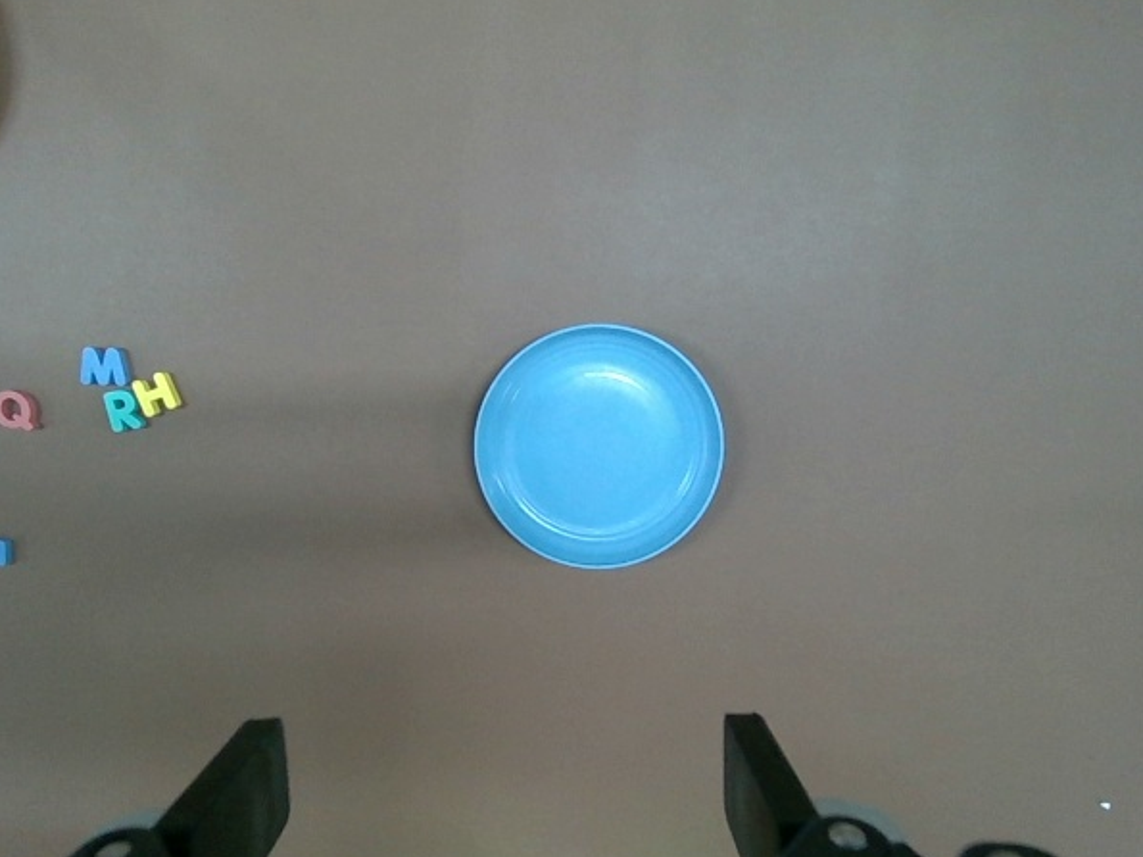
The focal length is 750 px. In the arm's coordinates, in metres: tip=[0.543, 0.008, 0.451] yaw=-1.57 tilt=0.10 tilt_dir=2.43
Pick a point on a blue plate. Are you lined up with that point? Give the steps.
Blue plate: pixel (600, 440)
Going straight down, the gripper lands at: (572, 422)
Error right in the picture ≈ 0.023 m
Error up in the picture ≈ -0.015 m
Picture right, in the arm's axes = (cos(yaw), sin(yaw)) = (cos(-1.57), sin(-1.57)) = (0.001, -1.000)
Picture up, in the arm's axes = (-sin(yaw), cos(yaw)) = (1.000, 0.001)
Move = error right × picture right + error up × picture up = 0.023 × (0.001, -1.000) + (-0.015) × (1.000, 0.001) = (-0.015, -0.023) m
New position = tip + move = (0.543, 0.008) + (-0.015, -0.023) = (0.528, -0.015) m
Distance to move = √((-0.015)² + (-0.023)²) = 0.027 m
Lined up (within 0.02 m)? 0.027 ≥ 0.02, so no
